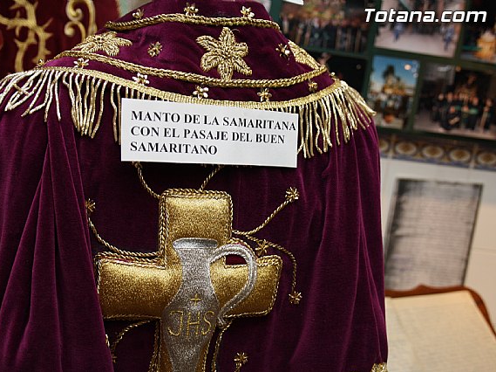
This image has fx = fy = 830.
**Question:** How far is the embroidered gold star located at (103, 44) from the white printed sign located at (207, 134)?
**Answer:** Approx. 15.6 centimetres.

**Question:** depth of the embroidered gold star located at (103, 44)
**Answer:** Approx. 93.4 centimetres.

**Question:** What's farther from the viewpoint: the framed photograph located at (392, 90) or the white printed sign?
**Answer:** The framed photograph.

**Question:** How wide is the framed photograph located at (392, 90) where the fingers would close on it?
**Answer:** Approx. 9.3 centimetres.

